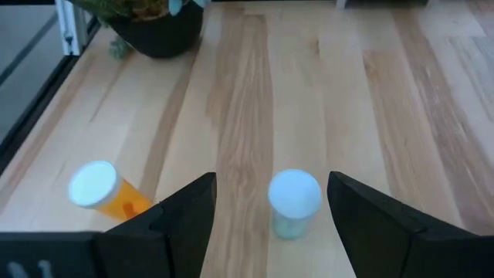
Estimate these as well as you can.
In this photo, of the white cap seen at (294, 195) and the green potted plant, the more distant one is the green potted plant.
